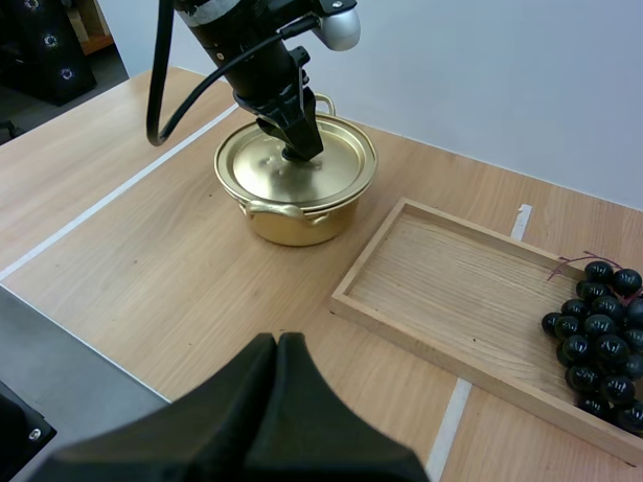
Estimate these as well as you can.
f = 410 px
range to the tray near (458, 290): 39.1 cm
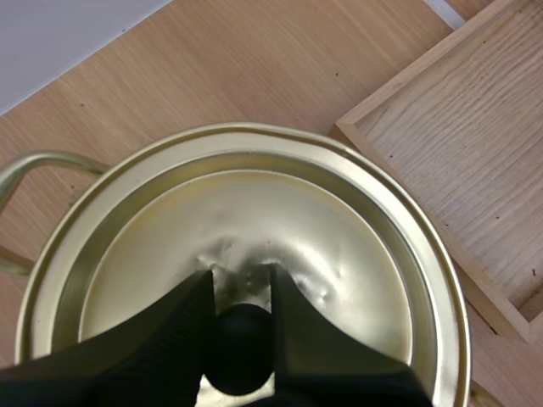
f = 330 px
range to pixel (332, 175): 13.5 cm
